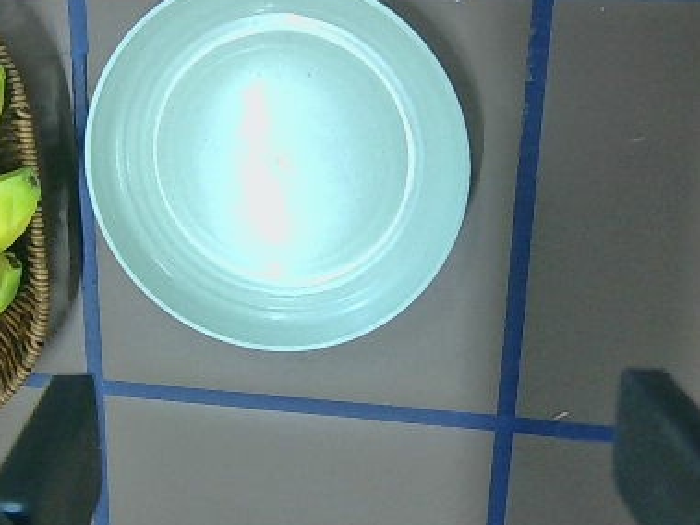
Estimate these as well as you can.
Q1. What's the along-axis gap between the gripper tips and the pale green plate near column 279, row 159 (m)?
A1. About 0.298 m, forward only.

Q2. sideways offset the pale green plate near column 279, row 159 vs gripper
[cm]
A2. Just about 2.5 cm to the left.

